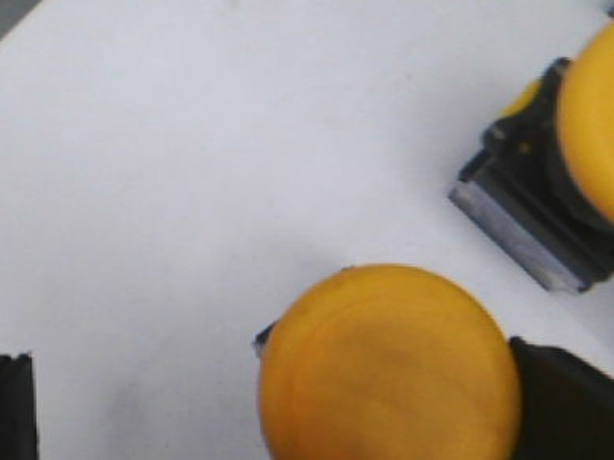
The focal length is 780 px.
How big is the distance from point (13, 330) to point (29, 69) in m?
0.07

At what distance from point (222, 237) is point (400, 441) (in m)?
0.09

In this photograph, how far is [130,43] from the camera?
0.641 feet

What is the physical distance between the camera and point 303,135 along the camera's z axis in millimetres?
194

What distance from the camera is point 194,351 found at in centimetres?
18.6

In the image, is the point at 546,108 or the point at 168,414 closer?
the point at 546,108

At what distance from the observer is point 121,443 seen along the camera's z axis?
183mm

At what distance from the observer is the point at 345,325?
0.11 metres

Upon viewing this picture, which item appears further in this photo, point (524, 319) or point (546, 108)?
point (524, 319)

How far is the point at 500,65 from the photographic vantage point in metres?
0.20

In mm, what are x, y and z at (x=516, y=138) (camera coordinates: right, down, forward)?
(41, -18, 154)

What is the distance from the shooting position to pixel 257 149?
193mm

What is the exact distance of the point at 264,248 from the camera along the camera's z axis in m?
0.19

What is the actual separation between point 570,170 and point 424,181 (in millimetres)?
73

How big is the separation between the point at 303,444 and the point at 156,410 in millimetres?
82

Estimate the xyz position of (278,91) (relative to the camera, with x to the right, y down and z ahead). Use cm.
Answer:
(-0.7, -3.5, 19.5)

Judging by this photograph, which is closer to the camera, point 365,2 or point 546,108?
point 546,108

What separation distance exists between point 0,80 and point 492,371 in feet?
0.47

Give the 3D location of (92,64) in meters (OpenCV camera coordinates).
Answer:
(-0.054, -0.042, 0.194)

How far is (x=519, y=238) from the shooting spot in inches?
6.85

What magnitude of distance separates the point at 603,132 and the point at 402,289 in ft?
0.12
